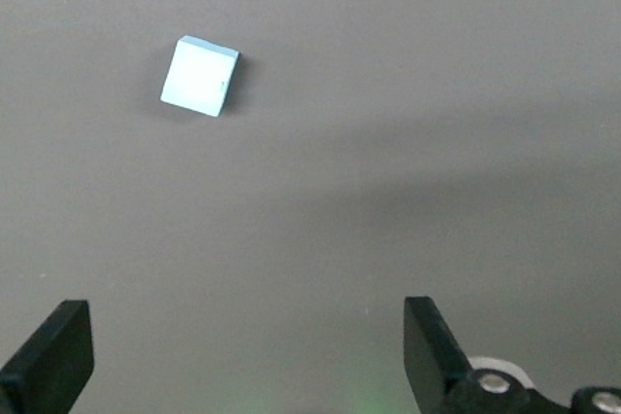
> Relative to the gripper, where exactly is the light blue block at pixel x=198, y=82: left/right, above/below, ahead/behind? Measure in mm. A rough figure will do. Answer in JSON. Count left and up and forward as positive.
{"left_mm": 74, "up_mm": 77, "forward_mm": 370}
